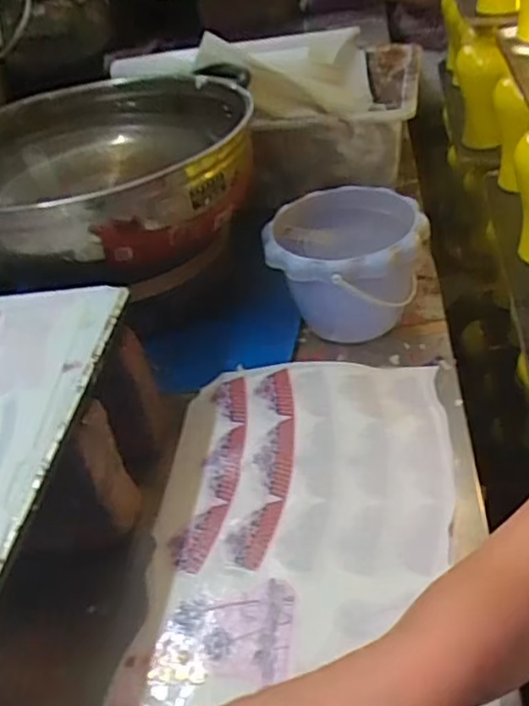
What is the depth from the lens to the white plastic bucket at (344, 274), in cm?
68.7
